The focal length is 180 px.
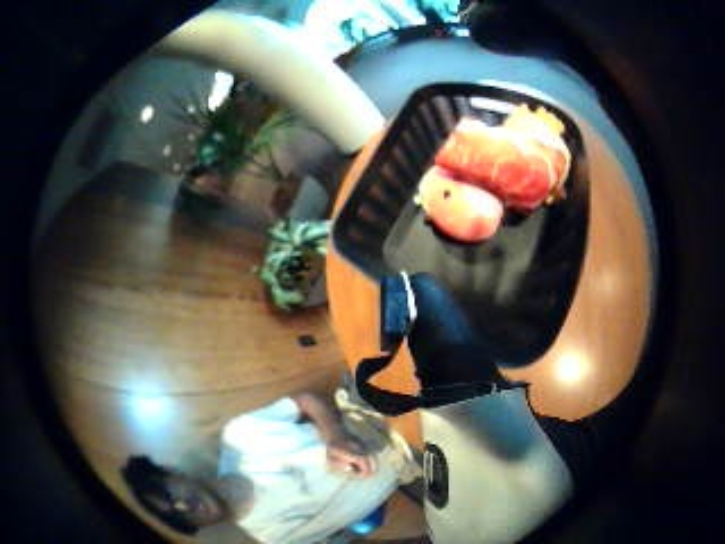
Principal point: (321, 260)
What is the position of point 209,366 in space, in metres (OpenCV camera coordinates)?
(-0.483, 0.457, 0.596)

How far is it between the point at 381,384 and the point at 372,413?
0.202 meters

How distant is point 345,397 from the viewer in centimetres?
47.7

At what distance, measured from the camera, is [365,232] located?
33.3 cm

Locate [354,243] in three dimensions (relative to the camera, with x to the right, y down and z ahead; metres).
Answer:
(0.061, -0.031, 0.326)

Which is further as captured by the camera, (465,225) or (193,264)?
(193,264)

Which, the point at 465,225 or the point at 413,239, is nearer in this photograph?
the point at 465,225

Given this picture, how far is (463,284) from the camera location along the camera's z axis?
0.210 m

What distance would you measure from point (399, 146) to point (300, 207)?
1569 mm

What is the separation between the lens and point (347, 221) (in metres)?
0.312

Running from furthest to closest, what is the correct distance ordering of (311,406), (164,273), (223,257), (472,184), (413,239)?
(223,257) → (164,273) → (311,406) → (413,239) → (472,184)

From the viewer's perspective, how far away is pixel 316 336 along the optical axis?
1.164 m

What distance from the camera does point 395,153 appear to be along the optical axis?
27.3 centimetres

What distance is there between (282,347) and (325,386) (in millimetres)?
323

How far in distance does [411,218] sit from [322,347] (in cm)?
103.8

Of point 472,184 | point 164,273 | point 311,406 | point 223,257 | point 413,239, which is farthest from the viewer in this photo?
point 223,257

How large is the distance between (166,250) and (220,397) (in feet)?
3.666

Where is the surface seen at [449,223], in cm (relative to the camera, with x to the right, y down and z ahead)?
(18.4, -5.3, 21.5)

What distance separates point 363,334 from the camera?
35.6 cm

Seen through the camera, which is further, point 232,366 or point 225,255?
point 225,255

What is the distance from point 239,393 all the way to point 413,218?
33.58 inches

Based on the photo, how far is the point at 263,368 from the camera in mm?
746

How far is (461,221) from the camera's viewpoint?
19.9 centimetres
